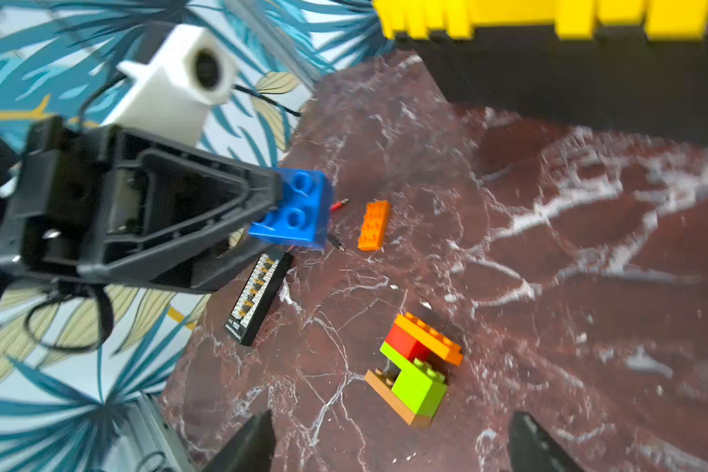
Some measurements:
1. How long is a straight line from the fingertips to the lego located at 295,224? Use a full sentence.
Distance from the claw tips to the lego located at 295,224 is estimated at 8.9 cm.
2. Work out how far left or right the orange brick located at 448,350 is from the claw. Use a full sentence.
The lateral move that lines the hand up with the orange brick located at 448,350 is 5.0 cm to the right.
3. Is the orange brick located at 448,350 beyond where the jaws end up after a 20 cm advance along their pointing direction? True or false?
false
